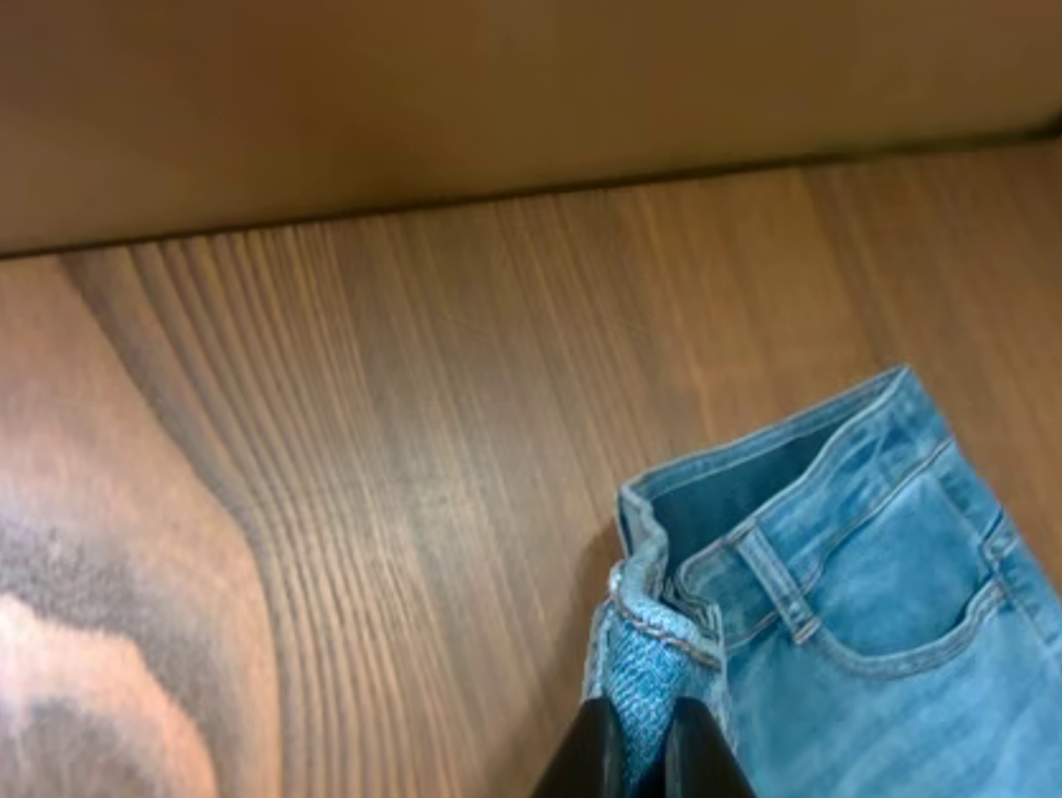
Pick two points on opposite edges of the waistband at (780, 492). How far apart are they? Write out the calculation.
True span: about 6.6 cm
Opposite edges: (755, 432), (815, 575)
Span in the image = sqrt((815 - 755)^2 + (575 - 432)^2) = 155 px
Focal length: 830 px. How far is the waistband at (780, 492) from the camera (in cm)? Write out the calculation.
Distance from the camera = focal length * true span / span in the image = 830 * 6.6 / 155 = 35.3 cm
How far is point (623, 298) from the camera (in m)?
0.36
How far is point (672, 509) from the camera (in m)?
0.34
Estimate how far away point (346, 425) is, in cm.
31.8
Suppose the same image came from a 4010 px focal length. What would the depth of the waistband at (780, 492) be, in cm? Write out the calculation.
Distance from the camera = focal length * true span / span in the image = 4010 * 6.6 / 155 = 170.7 cm
